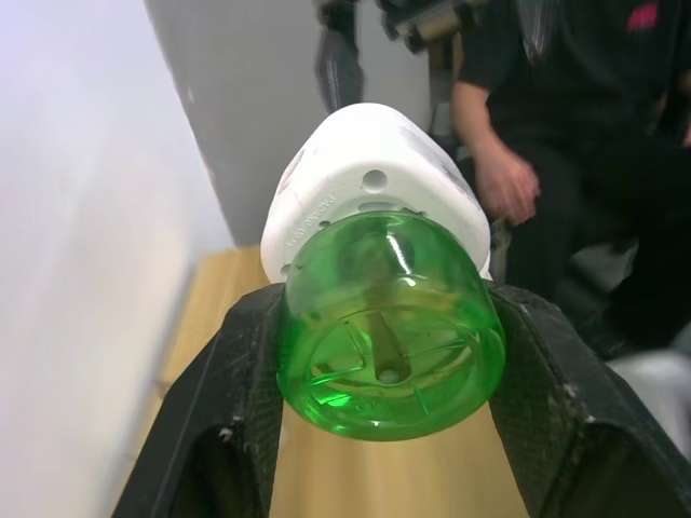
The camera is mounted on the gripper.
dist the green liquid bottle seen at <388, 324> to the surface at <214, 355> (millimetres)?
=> 29 millimetres
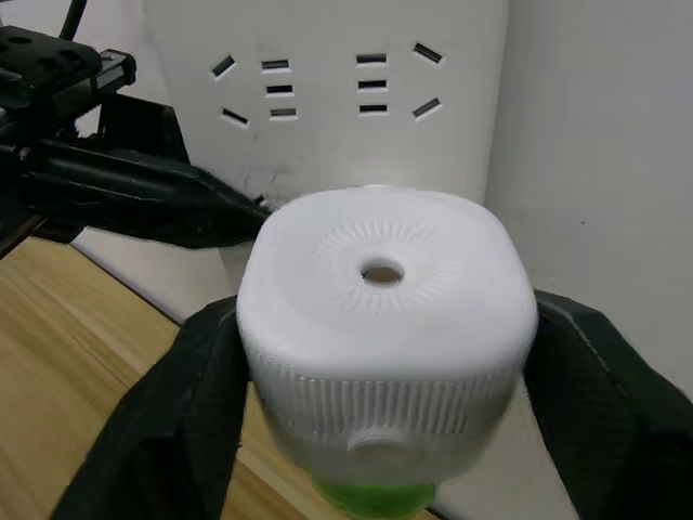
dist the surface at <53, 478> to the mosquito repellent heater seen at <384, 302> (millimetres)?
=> 357 millimetres
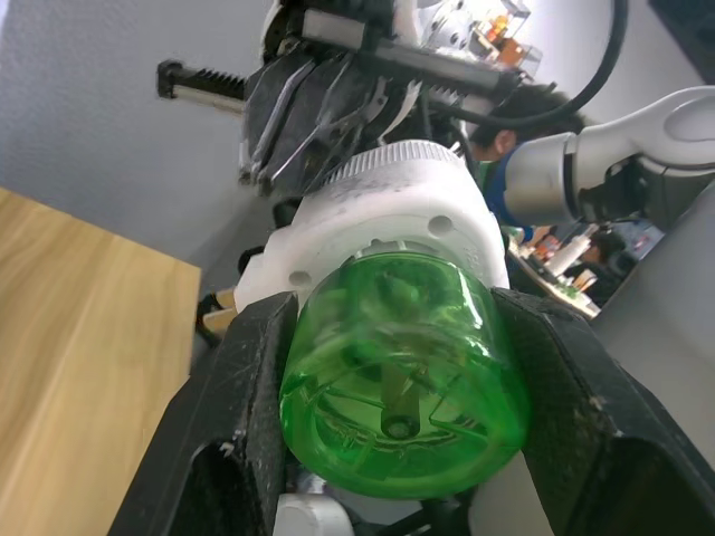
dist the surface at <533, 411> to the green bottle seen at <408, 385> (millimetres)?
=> 22 millimetres
